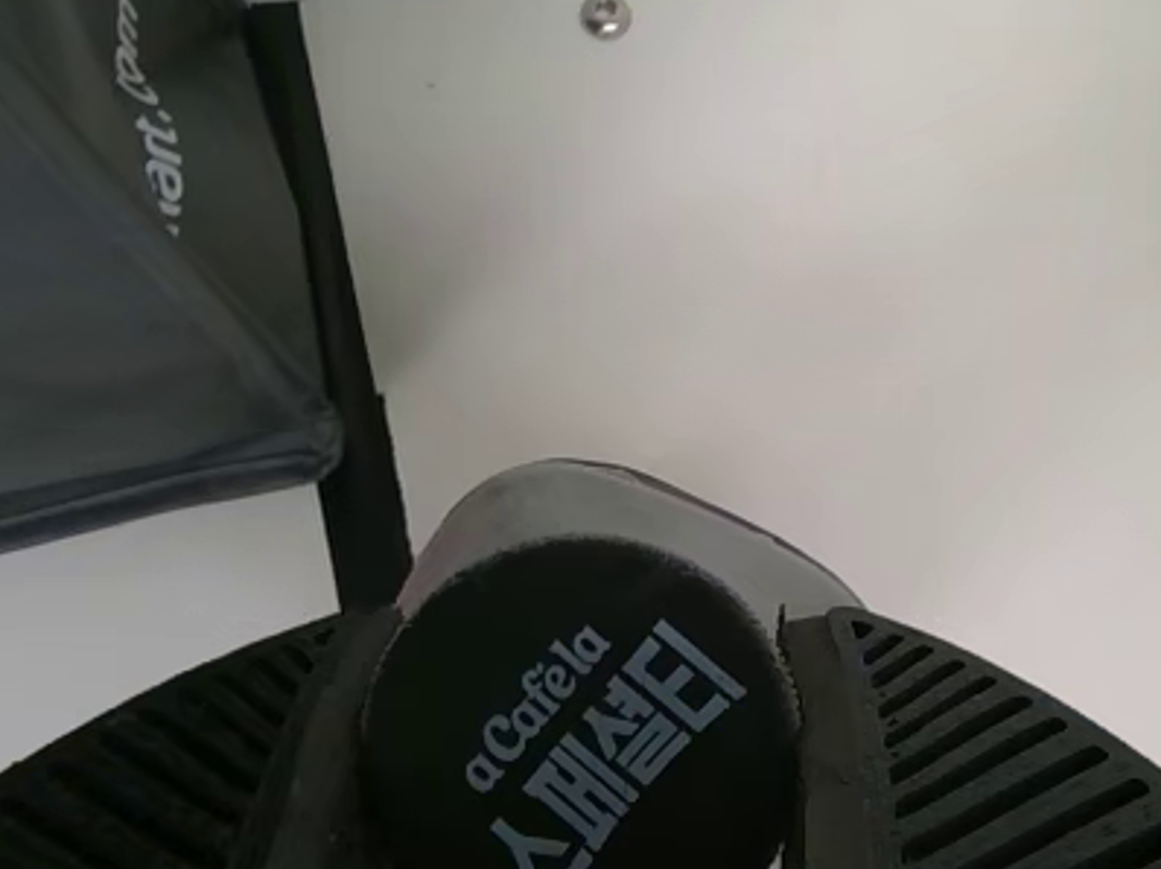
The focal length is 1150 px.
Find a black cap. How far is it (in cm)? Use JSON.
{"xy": [581, 707], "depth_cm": 9.5}
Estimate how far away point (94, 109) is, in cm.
15.2
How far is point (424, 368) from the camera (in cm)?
28.7
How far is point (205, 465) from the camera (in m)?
0.264
